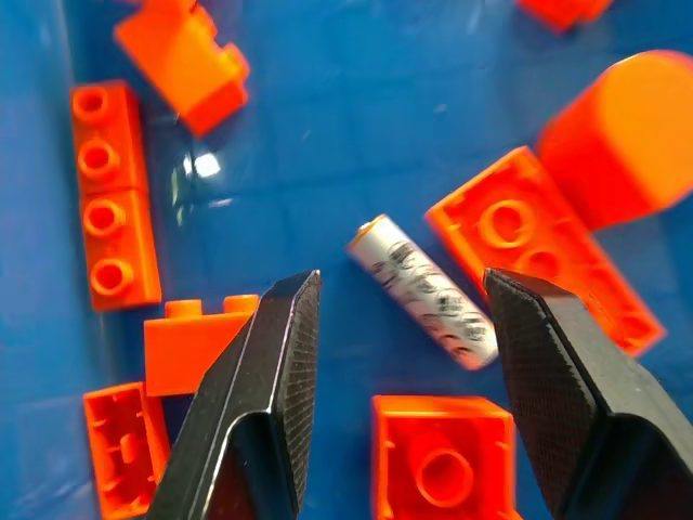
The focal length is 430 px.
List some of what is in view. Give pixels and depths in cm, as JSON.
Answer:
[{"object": "battery", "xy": [423, 293], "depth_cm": 11.5}]

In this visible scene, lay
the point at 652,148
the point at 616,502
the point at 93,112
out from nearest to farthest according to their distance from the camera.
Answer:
the point at 616,502
the point at 652,148
the point at 93,112

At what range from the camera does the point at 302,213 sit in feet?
0.436

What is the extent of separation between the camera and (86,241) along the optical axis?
4.81 inches

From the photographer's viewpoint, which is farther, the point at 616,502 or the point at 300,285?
the point at 300,285

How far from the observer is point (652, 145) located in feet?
0.333

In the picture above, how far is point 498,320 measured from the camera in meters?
0.103

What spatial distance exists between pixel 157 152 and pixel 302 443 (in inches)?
4.06

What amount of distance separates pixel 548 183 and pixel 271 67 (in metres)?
0.095

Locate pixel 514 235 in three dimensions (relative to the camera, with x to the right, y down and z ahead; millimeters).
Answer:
(49, -7, 119)

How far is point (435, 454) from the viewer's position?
10.0 centimetres

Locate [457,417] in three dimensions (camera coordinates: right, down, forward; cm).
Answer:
(2.8, 3.8, 10.2)

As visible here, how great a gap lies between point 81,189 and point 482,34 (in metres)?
0.137

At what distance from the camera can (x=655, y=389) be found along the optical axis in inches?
2.45

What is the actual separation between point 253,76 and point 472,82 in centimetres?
7.2

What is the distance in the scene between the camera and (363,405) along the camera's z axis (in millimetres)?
122

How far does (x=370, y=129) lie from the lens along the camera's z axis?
0.138 metres

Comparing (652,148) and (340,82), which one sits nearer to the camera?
(652,148)
